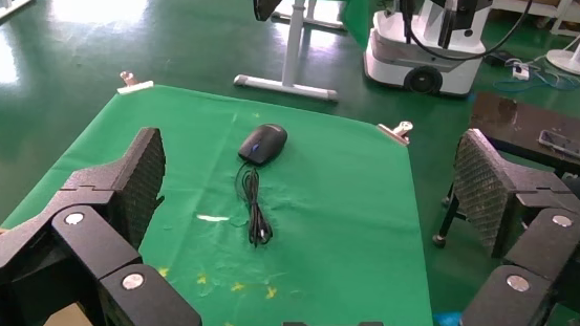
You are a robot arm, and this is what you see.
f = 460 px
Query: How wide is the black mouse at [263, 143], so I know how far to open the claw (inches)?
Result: 2.5 inches
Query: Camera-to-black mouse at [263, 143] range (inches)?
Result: 30.0 inches
